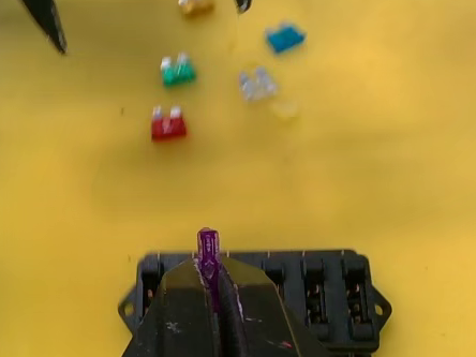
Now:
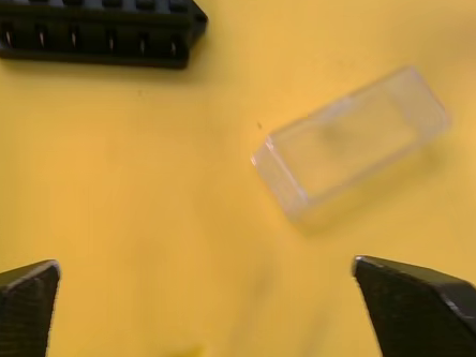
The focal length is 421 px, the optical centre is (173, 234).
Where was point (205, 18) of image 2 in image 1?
[389, 306]
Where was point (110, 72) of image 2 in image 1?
out of view
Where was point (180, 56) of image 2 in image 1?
out of view
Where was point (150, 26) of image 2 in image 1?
[324, 345]
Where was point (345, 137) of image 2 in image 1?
out of view
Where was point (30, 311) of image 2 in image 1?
on the gripper
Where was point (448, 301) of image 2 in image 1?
on the gripper
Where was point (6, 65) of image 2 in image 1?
out of view
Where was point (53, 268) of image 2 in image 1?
on the gripper
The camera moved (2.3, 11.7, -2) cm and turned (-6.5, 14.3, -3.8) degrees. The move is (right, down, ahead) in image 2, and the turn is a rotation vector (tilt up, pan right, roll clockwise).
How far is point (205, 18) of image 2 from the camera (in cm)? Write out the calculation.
Match in image 1: (389, 306)
Lens distortion: small
Corrected for the turn = (389, 306) rotated by (6.5, -14.3, 3.8) degrees = (264, 263)
Disparity in y = 263 - 18 = 245 px
Pixels from centre = 263 - 234 = 29 px
Depth = (focal length × move down - pixels from centre × move ahead) / disparity = (421 × 11.7 - 29 × (-2)) / 245 = (4925.7 - (-58)) / 245 = 4983.7 / 245 = 20.3 cm
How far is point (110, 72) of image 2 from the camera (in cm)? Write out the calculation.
Match in image 1: out of view, so can't triangulate
Estimated depth ≈ 19.9 cm
